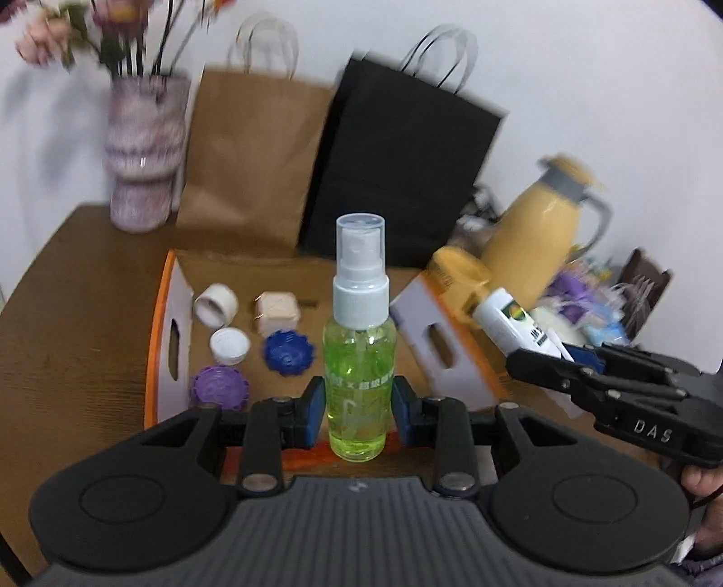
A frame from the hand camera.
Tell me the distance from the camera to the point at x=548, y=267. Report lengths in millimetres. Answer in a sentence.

I'd estimate 514 mm.

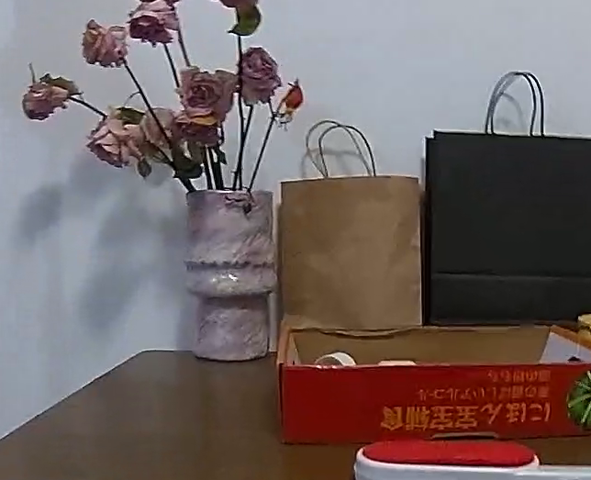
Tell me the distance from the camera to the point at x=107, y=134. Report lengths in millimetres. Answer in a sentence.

I'd estimate 856 mm.

